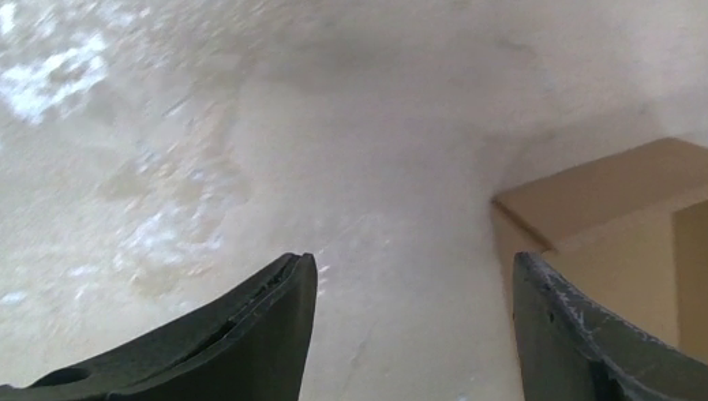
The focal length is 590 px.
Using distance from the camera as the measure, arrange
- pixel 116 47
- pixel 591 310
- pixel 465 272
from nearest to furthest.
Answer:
pixel 591 310 < pixel 116 47 < pixel 465 272

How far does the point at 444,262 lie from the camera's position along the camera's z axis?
24.6 cm

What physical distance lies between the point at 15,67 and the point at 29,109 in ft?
0.044

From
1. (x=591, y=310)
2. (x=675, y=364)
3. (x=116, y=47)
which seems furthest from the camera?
(x=116, y=47)

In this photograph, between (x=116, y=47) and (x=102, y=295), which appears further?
(x=102, y=295)

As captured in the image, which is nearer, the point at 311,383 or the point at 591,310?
the point at 591,310

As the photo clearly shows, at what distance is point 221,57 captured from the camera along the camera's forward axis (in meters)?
0.202

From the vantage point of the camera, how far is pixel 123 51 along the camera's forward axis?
19.7 centimetres

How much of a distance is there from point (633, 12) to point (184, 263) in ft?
0.660

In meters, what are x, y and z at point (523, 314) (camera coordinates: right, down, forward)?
(0.037, 0.025, 0.126)

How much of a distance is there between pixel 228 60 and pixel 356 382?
0.469 ft

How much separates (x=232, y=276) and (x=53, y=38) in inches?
3.88

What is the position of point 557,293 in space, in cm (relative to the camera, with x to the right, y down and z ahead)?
(3.8, 1.8, 10.6)

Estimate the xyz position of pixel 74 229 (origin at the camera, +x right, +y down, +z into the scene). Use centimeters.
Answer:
(-9.3, 0.9, 21.4)

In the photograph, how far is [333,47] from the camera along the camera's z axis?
20.7 cm

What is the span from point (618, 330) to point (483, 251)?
0.159 metres

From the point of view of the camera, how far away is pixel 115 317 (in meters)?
0.227

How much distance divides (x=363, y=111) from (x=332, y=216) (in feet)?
0.139

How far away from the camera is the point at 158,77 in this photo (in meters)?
0.201

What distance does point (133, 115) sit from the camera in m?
0.204

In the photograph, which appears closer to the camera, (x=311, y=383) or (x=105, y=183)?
(x=105, y=183)

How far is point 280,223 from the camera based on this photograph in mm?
226

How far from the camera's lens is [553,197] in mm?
225
